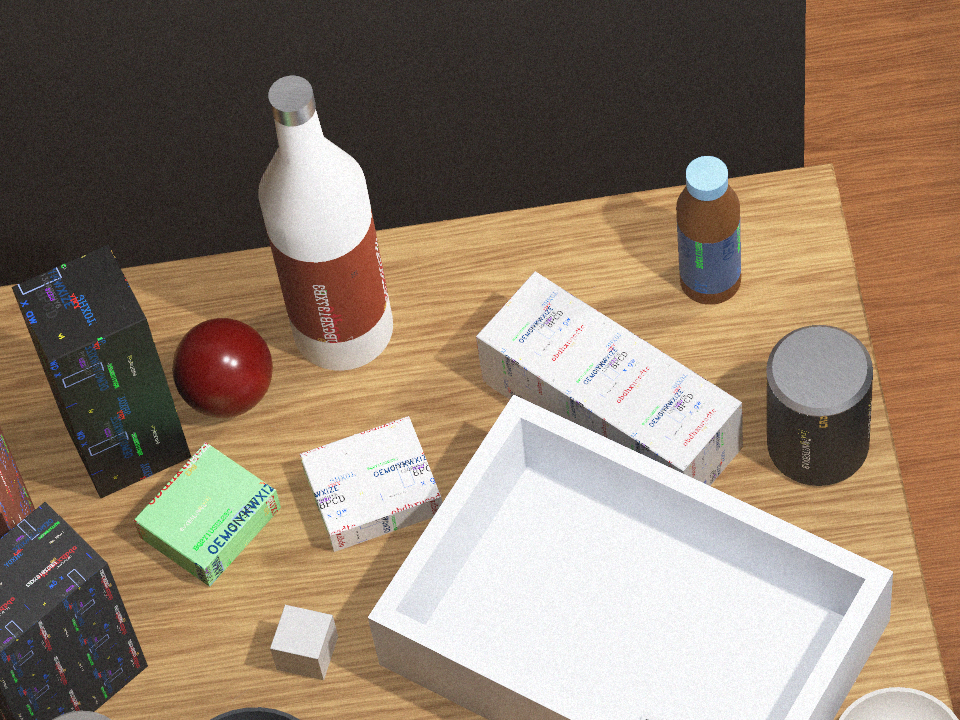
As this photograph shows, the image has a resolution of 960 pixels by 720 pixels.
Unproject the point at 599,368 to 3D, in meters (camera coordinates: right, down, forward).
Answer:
(0.086, 0.006, 2.290)

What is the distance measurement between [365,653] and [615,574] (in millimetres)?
186

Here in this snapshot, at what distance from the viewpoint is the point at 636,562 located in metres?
2.279

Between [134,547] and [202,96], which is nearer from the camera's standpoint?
[134,547]

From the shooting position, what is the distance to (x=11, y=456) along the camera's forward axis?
2247 mm

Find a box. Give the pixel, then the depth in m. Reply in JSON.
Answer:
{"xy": [608, 381], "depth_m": 2.284}

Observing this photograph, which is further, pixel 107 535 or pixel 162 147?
pixel 162 147

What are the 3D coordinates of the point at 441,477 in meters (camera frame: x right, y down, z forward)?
(-0.028, 0.086, 2.331)

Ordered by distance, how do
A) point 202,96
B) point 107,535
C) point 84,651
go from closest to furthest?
point 84,651
point 107,535
point 202,96

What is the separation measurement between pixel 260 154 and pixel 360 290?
1.213ft

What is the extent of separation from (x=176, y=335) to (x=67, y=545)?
309mm

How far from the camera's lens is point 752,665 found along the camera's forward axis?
223.0 cm

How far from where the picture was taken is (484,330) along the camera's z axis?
2.314 m

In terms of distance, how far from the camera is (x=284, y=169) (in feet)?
7.219

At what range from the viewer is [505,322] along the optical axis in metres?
2.316

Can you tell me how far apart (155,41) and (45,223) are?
0.260 metres

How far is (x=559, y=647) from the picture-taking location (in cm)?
225.0

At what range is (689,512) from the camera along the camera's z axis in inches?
88.27
